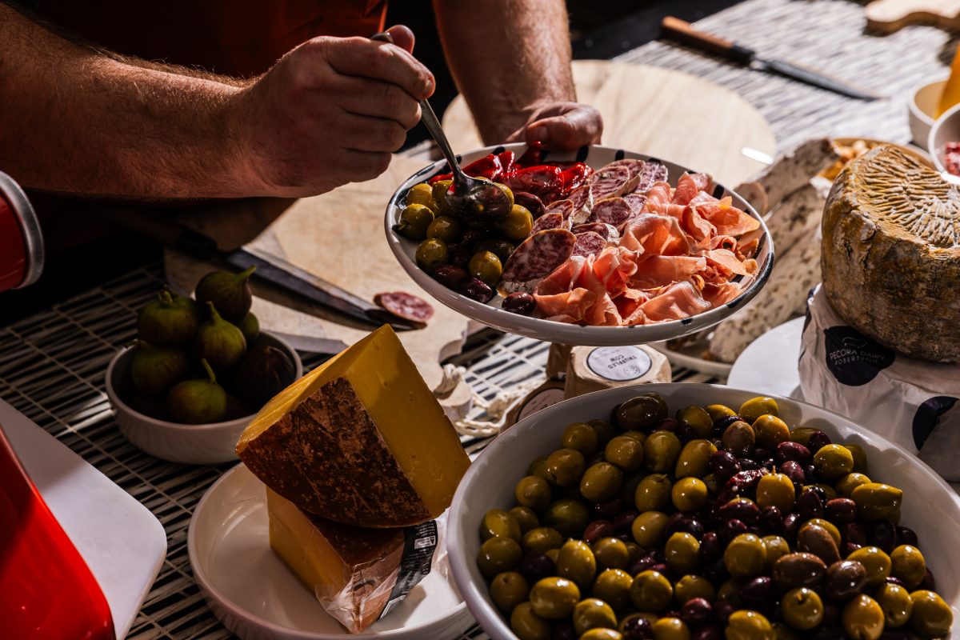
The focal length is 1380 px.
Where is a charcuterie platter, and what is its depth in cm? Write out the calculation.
Pixel: (584, 245)
Endpoints: (388, 234), (771, 259)
Span in the image = √((771 − 388)² + (259 − 234)²) = 384 px
True span ≈ 28.2 cm
Distance = focal length × true span / span in the image = 1380 × 28.2 / 384 = 101.3 cm
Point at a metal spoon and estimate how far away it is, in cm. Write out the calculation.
Pixel: (462, 184)
Endpoints: (374, 34), (491, 221)
Span in the image = √((491 − 374)² + (221 − 34)²) = 221 px
True span ≈ 16.4 cm
Distance = focal length × true span / span in the image = 1380 × 16.4 / 221 = 102.4 cm
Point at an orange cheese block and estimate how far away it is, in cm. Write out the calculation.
Pixel: (359, 441)
Endpoints: (248, 427), (465, 454)
Span in the image = √((465 − 248)² + (454 − 427)²) = 219 px
True span ≈ 14.7 cm
Distance = focal length × true span / span in the image = 1380 × 14.7 / 219 = 92.6 cm
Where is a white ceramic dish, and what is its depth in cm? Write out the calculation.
Pixel: (563, 328)
Endpoints: (388, 242), (757, 291)
Span in the image = √((757 − 388)² + (291 − 242)²) = 372 px
True span ≈ 25.4 cm
Distance = focal length × true span / span in the image = 1380 × 25.4 / 372 = 94.2 cm
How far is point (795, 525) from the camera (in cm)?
84.7
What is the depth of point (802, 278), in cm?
124.8
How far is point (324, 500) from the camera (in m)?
0.934
